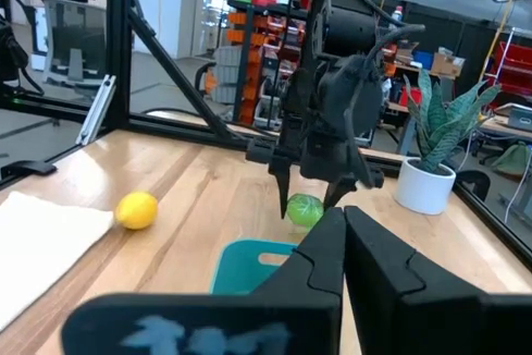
The distance separating the green ball at column 304, row 206 from the fingertips is 34.3 cm.
The yellow fruit at column 137, row 207 is located 33.3 cm from the end effector's fingertips.
